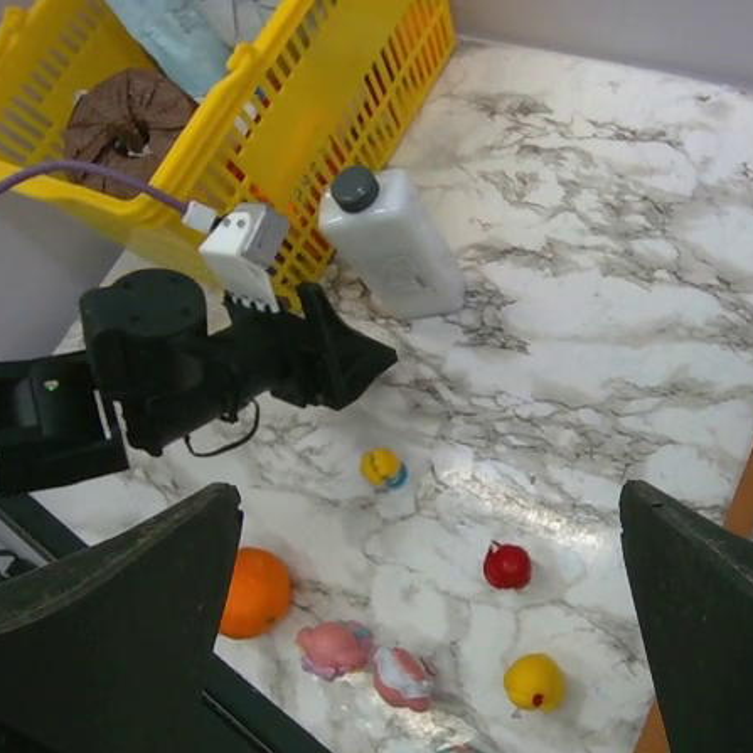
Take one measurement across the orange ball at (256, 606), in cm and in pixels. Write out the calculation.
True size ≈ 6.9 cm
Opposite edges: (250, 637), (269, 553)
Apparent size = √((269 − 250)² + (637 − 553)²) = 86 px
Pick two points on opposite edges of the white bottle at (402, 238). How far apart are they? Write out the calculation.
True size ≈ 8.0 cm
Opposite edges: (352, 267), (433, 221)
Apparent size = √((433 − 352)² + (267 − 221)²) = 93 px
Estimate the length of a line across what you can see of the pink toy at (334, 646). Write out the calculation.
True size ≈ 4.2 cm
Opposite edges: (334, 622), (334, 679)
Apparent size = 679 − 622 = 57 px
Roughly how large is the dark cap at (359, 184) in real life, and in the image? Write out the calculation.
True size ≈ 3.4 cm
Opposite edges: (339, 205), (371, 173)
Apparent size = √((371 − 339)² + (205 − 173)²) = 45 px
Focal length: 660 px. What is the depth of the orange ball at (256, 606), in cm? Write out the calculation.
Distance = focal length × true size / apparent size = 660 × 6.9 / 86 = 53.0 cm
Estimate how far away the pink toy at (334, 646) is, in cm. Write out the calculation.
Distance = focal length × true size / apparent size = 660 × 4.2 / 57 = 48.6 cm
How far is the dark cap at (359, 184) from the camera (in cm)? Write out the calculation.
Distance = focal length × true size / apparent size = 660 × 3.4 / 45 = 49.9 cm
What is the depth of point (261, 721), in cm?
56.6
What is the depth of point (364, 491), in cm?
60.9
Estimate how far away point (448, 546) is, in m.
0.566
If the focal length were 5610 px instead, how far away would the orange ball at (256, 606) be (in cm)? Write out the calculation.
Distance = focal length × true size / apparent size = 5610 × 6.9 / 86 = 450.1 cm
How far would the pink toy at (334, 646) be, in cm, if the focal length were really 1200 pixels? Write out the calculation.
Distance = focal length × true size / apparent size = 1200 × 4.2 / 57 = 88.4 cm
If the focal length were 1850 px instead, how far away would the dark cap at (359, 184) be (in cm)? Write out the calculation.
Distance = focal length × true size / apparent size = 1850 × 3.4 / 45 = 139.8 cm
